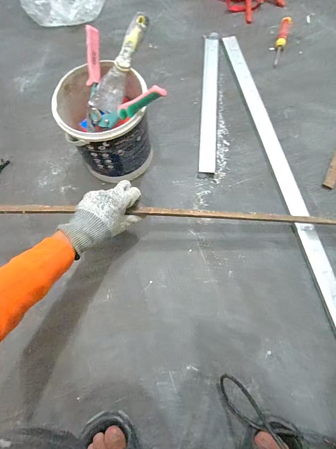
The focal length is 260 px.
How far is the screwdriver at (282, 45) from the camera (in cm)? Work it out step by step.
Edge pixels: (288, 16), (274, 67)
True size across the view ~ 15.5 cm
Apparent size = sqrt((288 - 274)**2 + (67 - 16)**2) = 53 px
Depth = focal length * true size / apparent size = 260 * 15.5 / 53 = 76.0 cm
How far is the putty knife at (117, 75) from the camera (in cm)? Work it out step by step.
Edge pixels: (148, 18), (99, 110)
True size across the view ~ 20.3 cm
Apparent size = sqrt((148 - 99)**2 + (110 - 18)**2) = 104 px
Depth = focal length * true size / apparent size = 260 * 20.3 / 104 = 50.8 cm
